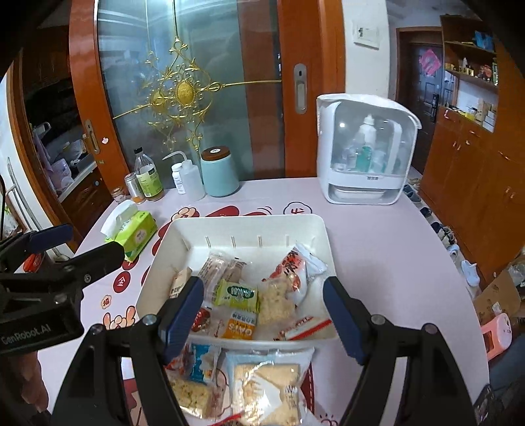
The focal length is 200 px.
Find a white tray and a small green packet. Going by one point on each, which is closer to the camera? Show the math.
White tray: at (259, 240), depth ≈ 43.1 cm
Small green packet: at (239, 296), depth ≈ 31.2 cm
Compare the depths: 31.2 < 43.1
Closer: small green packet
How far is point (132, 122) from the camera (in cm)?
52.8
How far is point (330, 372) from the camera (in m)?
0.241
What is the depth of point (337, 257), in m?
0.412
